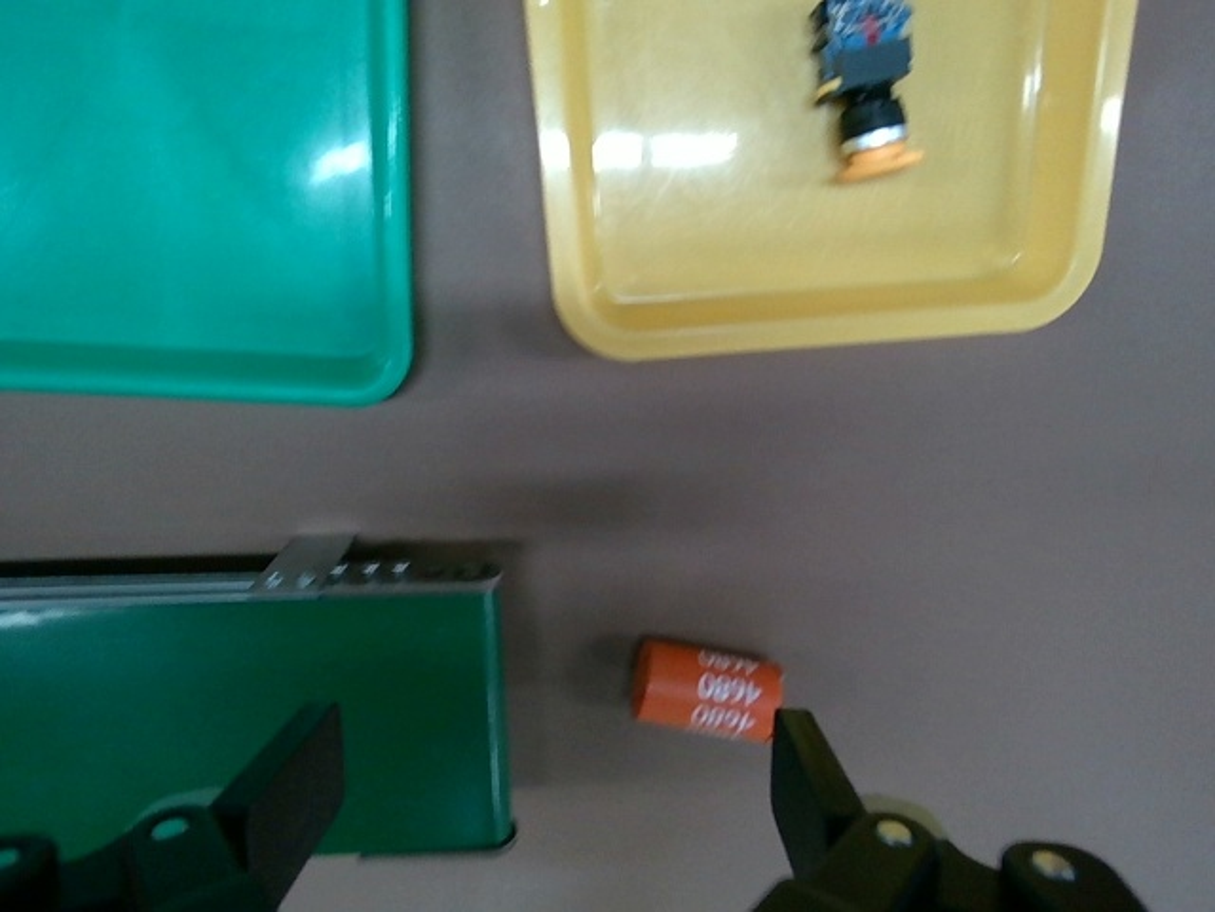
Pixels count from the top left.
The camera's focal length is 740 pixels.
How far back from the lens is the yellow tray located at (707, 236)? 36.6 centimetres.
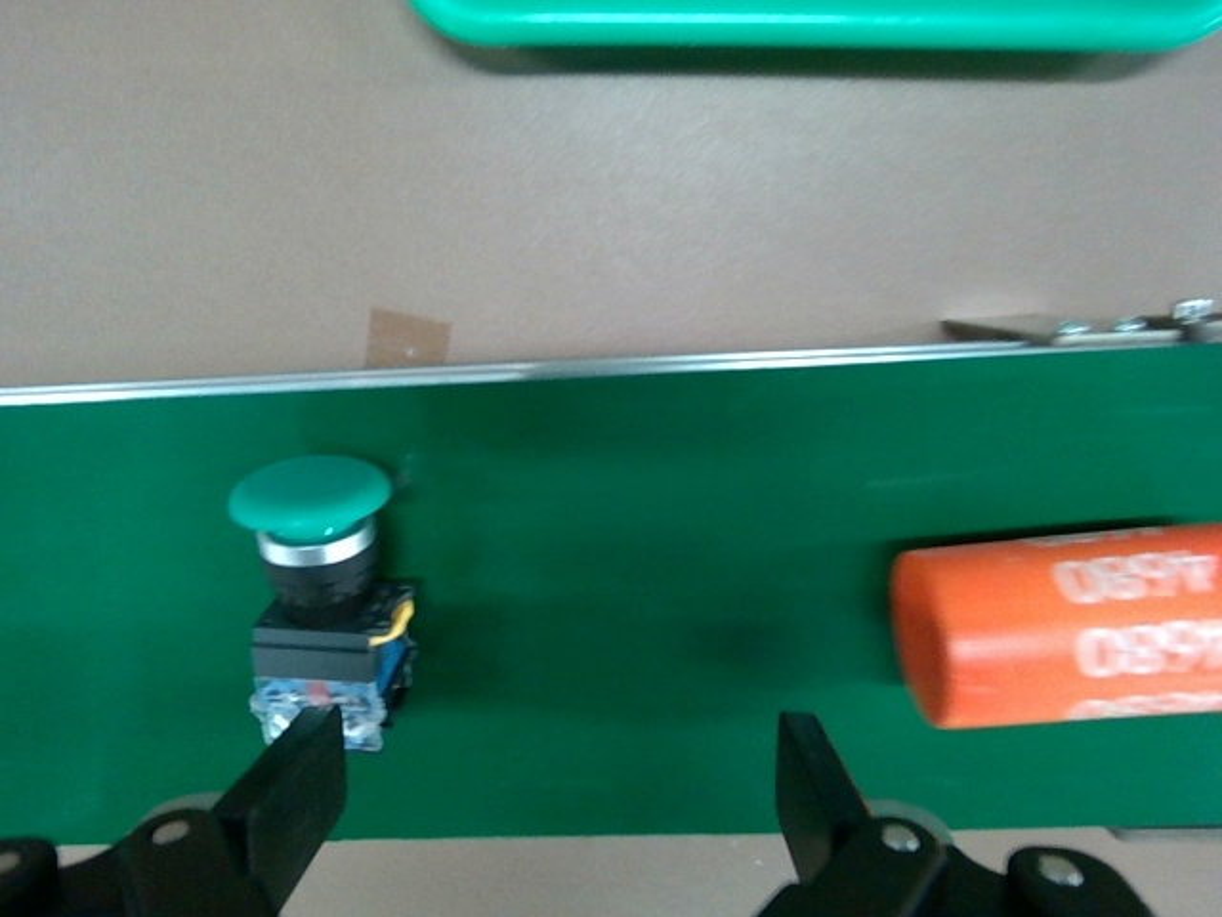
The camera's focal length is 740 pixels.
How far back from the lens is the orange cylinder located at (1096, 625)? 17.6 centimetres.
